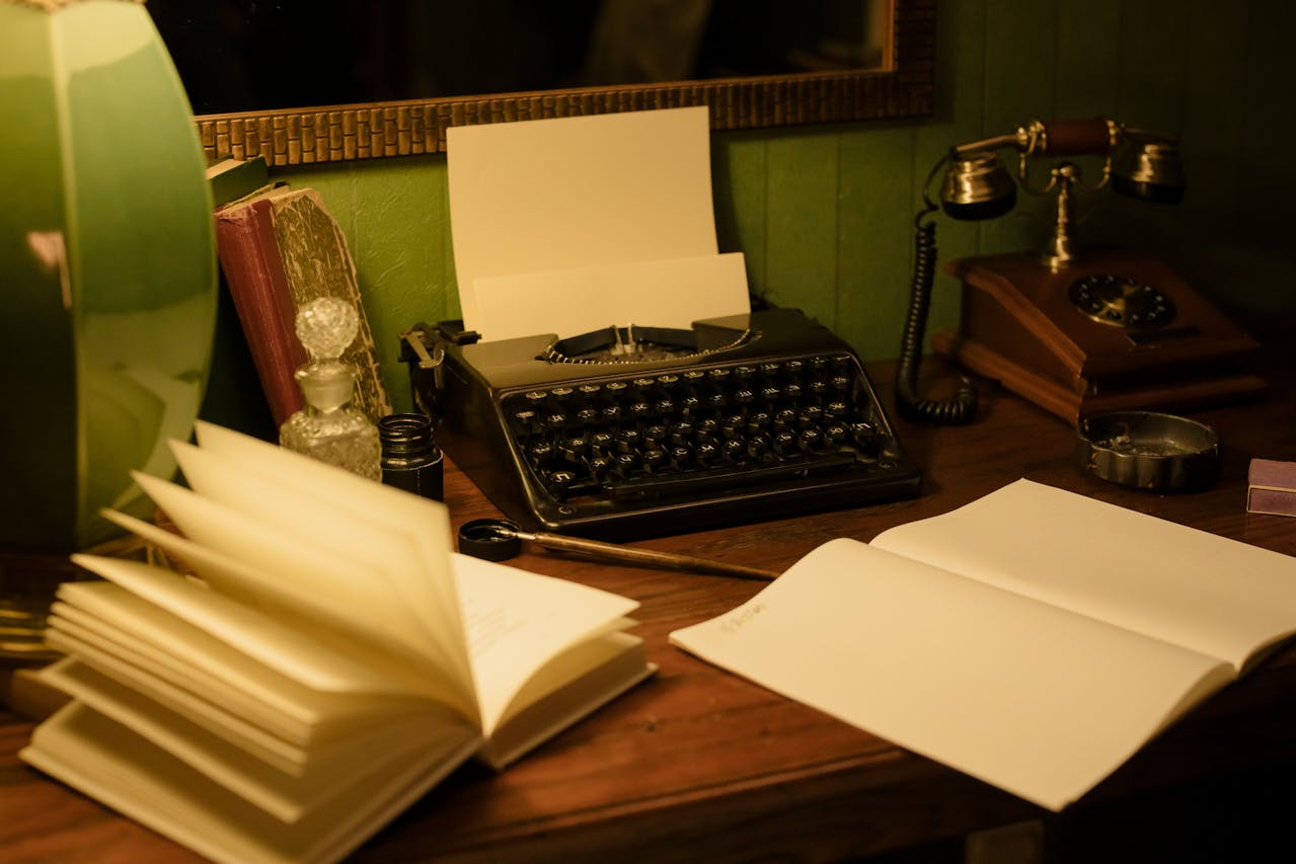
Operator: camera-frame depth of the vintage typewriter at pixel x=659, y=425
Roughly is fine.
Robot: 135 cm
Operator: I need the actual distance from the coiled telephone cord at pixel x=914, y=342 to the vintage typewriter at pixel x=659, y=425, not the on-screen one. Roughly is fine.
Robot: 26 cm
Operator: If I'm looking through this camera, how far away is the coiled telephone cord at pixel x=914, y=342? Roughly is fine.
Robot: 152 cm
